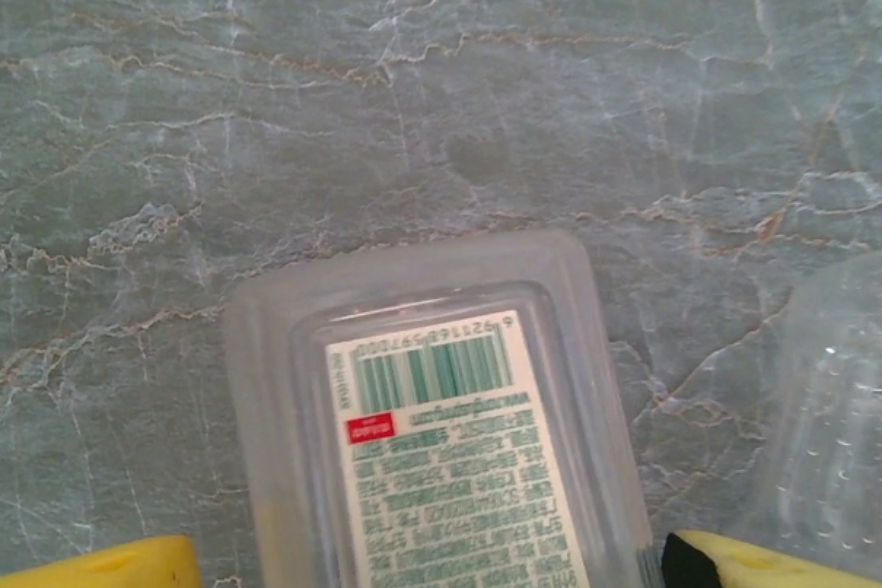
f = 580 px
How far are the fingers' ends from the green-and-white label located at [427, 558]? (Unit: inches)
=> About 0.3 inches straight-line.
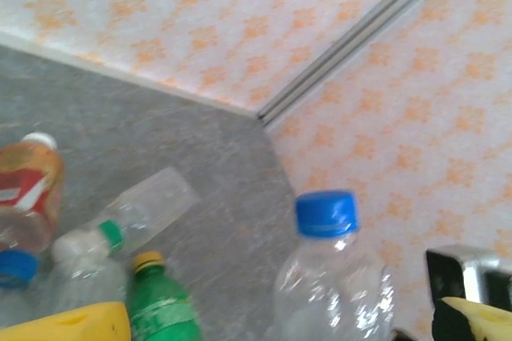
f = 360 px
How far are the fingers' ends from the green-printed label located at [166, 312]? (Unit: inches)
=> About 10.8 inches straight-line.
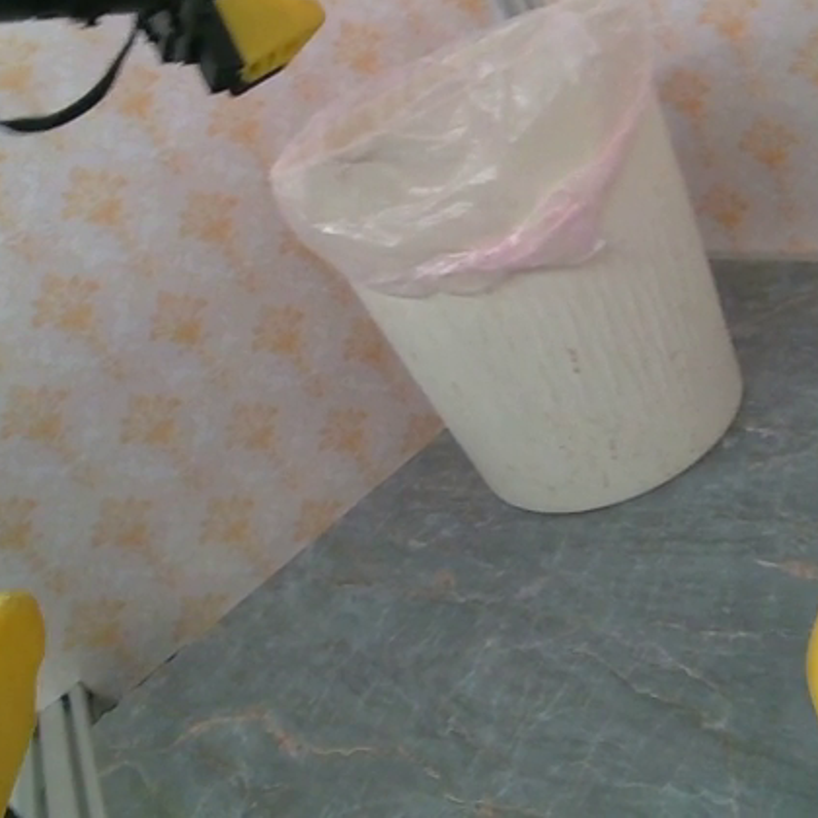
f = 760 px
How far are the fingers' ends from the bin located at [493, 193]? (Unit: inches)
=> About 13.3 inches straight-line.
